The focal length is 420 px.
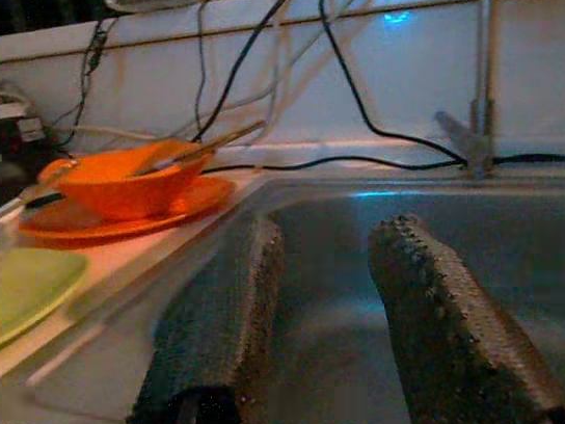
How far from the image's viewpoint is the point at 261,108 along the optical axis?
58.9 centimetres

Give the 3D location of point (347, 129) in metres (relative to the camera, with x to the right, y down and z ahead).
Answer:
(0.088, -0.114, 0.564)

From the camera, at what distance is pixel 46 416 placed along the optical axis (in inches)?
7.92

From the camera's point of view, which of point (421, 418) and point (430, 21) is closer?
point (421, 418)

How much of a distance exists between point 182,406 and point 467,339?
0.138 ft

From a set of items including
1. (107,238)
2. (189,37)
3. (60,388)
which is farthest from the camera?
(189,37)

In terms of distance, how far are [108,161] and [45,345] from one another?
325 millimetres

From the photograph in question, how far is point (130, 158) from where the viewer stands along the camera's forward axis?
0.549 meters

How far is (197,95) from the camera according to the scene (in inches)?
23.87

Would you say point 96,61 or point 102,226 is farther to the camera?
point 96,61

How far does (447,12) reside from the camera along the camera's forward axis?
461 mm

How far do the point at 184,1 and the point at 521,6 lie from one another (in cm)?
41.4

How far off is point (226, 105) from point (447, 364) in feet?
1.846

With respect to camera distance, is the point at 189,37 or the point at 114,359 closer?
the point at 114,359

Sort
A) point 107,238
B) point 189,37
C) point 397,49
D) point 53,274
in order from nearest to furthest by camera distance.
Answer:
1. point 53,274
2. point 107,238
3. point 397,49
4. point 189,37

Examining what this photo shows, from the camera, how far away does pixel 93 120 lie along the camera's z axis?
0.705 m

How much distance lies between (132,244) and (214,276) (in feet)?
1.168

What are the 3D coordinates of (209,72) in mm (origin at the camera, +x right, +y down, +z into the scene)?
(-104, -199, 587)

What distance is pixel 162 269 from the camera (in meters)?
0.345

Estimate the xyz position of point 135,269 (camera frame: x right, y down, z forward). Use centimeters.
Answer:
(-12.2, 4.8, 35.0)

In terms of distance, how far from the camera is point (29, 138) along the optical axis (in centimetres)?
68.9

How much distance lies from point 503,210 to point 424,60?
19.9 cm

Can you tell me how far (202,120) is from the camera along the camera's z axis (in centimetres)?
61.0
